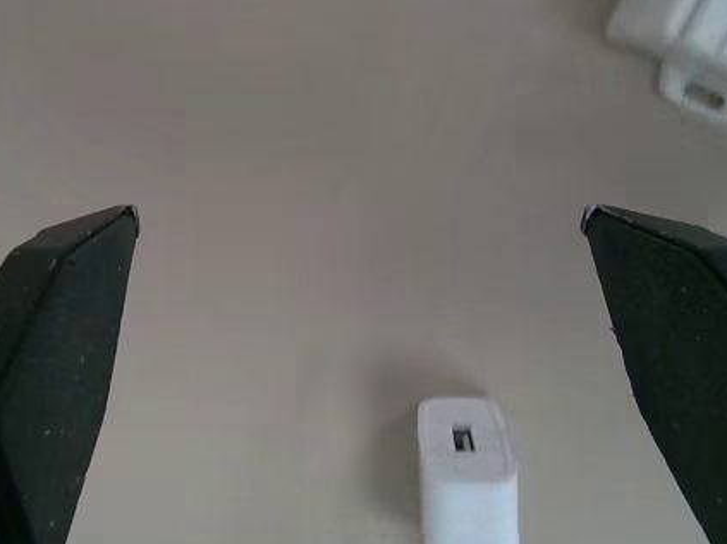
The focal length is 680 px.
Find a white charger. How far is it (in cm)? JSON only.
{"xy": [468, 495], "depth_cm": 15.9}
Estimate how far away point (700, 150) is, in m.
0.164
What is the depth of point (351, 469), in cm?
19.9
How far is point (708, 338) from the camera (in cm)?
7.3
